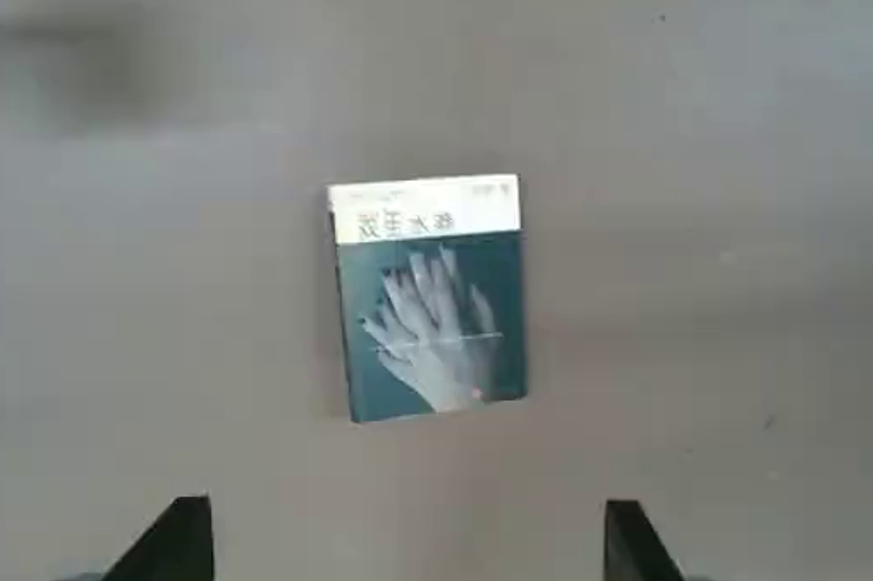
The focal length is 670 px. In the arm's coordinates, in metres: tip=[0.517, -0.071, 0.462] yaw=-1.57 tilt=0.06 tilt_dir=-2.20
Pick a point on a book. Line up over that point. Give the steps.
Book: at (428, 248)
Going straight down, the gripper lands at: (423, 270)
Offset right in the picture ≈ 0.005 m
Offset up in the picture ≈ 0.020 m
Picture right, in the arm's axes = (cos(yaw), sin(yaw)) = (cos(-1.57), sin(-1.57)) = (0.001, -1.000)
Picture up, in the arm's axes = (-sin(yaw), cos(yaw)) = (1.000, 0.001)
Move = offset right × picture right + offset up × picture up = 0.005 × (0.001, -1.000) + 0.020 × (1.000, 0.001) = (0.020, -0.005) m
Goal = tip + move = (0.517, -0.071) + (0.020, -0.005) = (0.537, -0.076) m
Length of the move = √(0.020² + (-0.005)²) = 0.021 m
Lined up before the move (within 0.02 m)? 0.021 ≥ 0.02, so no
